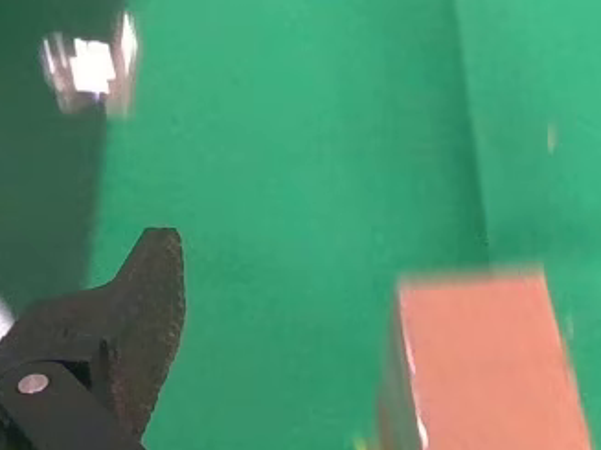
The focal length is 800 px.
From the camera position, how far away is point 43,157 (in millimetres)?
569

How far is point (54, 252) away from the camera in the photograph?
53.9cm

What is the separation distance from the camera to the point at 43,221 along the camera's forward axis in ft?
1.803

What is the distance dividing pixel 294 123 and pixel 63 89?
0.170 m

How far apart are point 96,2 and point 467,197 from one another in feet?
1.043

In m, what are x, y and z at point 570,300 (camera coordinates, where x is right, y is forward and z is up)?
(0.163, 0.468, -0.045)

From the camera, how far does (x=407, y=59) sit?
0.566m

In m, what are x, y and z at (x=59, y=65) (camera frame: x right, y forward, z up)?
(-0.171, 0.598, 0.116)

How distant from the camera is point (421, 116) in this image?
0.543 meters

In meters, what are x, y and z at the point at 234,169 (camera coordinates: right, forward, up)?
(-0.042, 0.542, 0.037)

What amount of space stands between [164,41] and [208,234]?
16.0cm

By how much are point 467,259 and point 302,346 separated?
11.4 centimetres

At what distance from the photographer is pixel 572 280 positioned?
1.553 feet

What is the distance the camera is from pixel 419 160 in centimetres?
52.7

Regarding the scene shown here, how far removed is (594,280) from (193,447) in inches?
10.12

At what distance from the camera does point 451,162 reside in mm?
524

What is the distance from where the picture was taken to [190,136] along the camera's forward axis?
55.8cm

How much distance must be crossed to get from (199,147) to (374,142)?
0.388 ft
